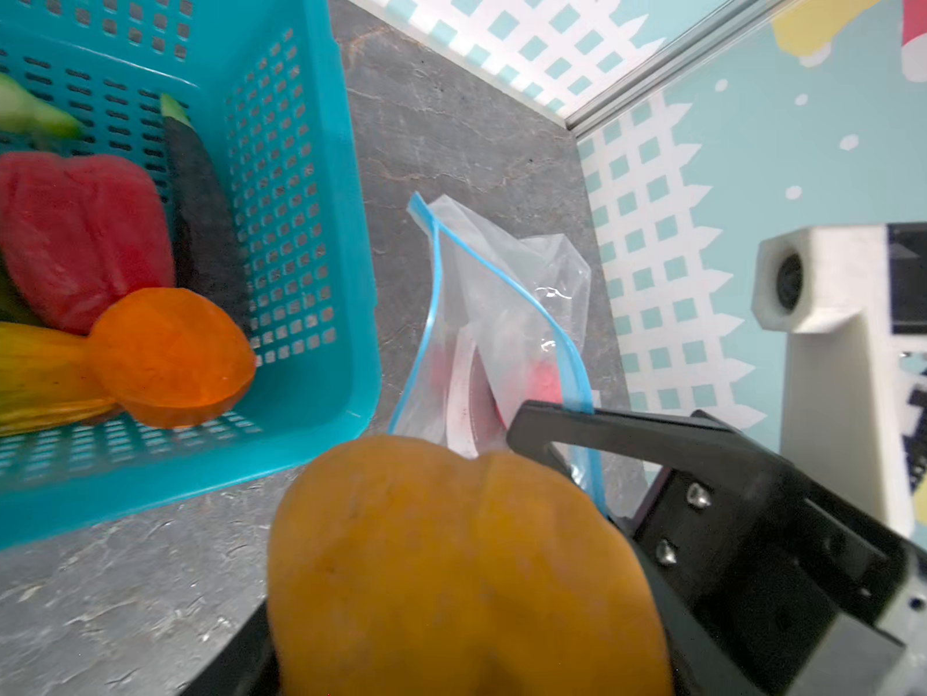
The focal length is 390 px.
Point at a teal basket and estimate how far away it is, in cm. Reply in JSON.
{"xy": [245, 59], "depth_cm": 23.6}
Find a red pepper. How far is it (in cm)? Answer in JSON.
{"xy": [75, 218], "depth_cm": 15.9}
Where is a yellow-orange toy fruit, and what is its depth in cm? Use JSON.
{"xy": [388, 557], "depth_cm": 5.9}
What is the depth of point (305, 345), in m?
0.210
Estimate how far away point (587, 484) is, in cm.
14.7
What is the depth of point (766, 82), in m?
0.504
